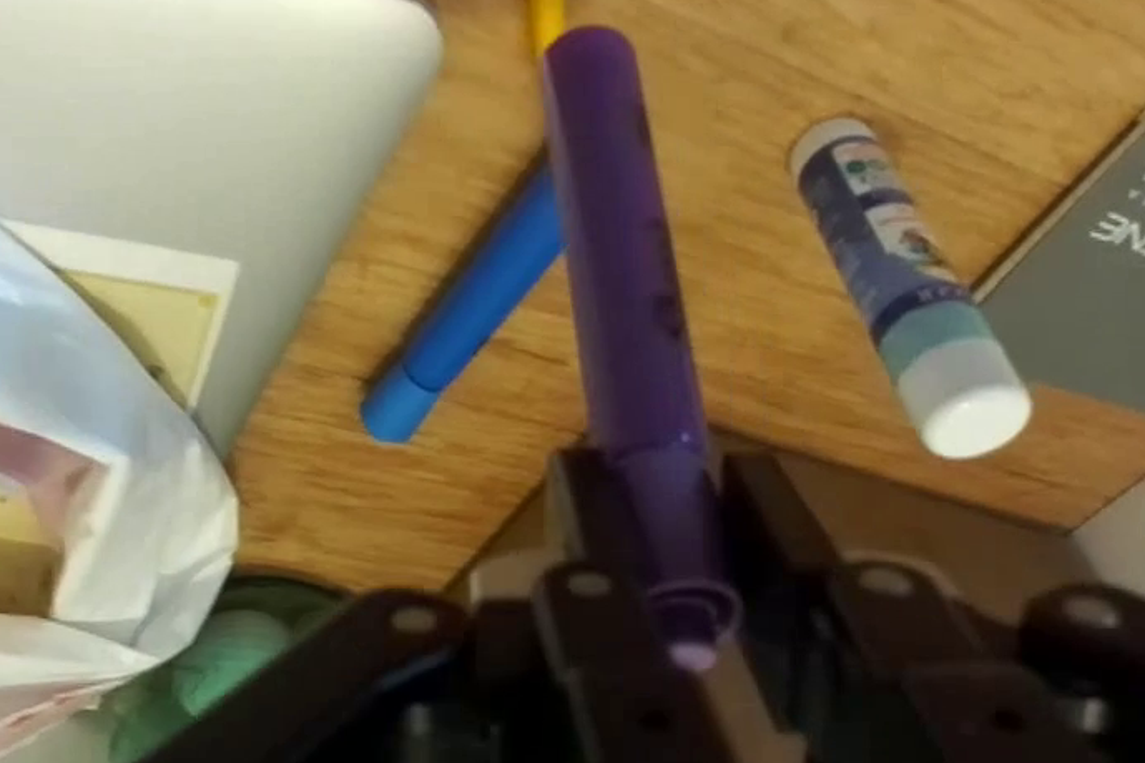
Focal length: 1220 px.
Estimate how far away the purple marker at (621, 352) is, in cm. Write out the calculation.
Real span ≈ 1.5 cm
Edges: (581, 360), (687, 340)
Apparent span = sqrt((687 - 581)^2 + (360 - 340)^2) = 108 px
Depth = focal length * real span / apparent span = 1220 * 1.5 / 108 = 16.9 cm
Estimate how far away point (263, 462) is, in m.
0.38
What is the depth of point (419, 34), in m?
0.26
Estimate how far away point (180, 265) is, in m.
0.30
